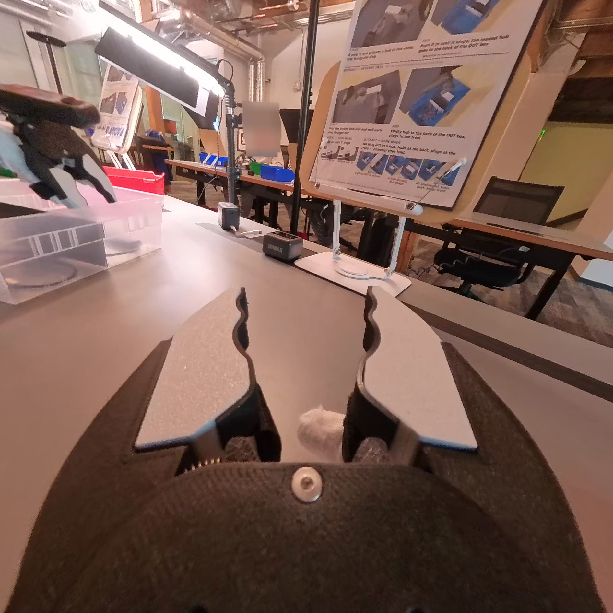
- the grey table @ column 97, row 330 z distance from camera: 29.8 centimetres
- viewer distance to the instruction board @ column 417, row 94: 40.5 centimetres
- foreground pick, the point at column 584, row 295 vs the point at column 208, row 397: the point at column 208, row 397
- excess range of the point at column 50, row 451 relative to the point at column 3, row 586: 5.5 centimetres
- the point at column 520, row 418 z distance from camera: 27.3 centimetres
